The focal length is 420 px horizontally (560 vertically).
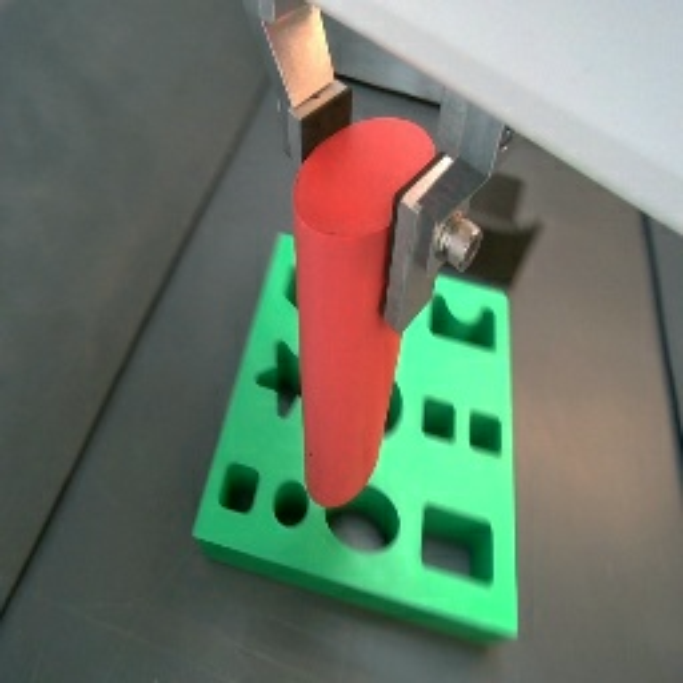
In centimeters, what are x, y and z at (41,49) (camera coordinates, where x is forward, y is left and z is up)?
(36.7, 25.9, 19.6)

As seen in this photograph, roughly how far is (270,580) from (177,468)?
11.0 cm

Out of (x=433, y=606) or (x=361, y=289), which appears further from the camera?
(x=433, y=606)

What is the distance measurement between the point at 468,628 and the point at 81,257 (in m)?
0.396

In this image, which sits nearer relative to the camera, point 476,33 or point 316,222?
point 476,33

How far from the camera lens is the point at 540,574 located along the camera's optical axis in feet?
1.134

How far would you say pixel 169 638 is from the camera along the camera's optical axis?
0.309m

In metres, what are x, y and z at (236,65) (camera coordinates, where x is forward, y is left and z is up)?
(0.584, 0.137, 0.295)

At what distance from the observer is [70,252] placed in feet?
1.210

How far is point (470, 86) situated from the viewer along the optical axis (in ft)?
0.236

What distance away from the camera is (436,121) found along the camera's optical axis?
0.606 meters

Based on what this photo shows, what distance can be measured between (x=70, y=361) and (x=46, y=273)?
5.9 cm

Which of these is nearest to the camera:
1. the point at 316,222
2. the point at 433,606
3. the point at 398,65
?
the point at 316,222

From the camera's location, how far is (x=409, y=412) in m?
0.346

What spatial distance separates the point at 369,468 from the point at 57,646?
0.864 ft

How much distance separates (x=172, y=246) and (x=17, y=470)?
0.220 metres

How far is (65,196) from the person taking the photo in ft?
1.216

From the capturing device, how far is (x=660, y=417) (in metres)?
0.417

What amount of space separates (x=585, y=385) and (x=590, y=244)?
166 mm

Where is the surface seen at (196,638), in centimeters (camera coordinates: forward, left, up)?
(31.0, 10.3, -16.5)

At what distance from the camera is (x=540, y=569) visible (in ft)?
1.141

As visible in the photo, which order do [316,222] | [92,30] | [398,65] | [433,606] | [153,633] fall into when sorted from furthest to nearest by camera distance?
1. [398,65]
2. [92,30]
3. [153,633]
4. [433,606]
5. [316,222]

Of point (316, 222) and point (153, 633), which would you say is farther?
point (153, 633)
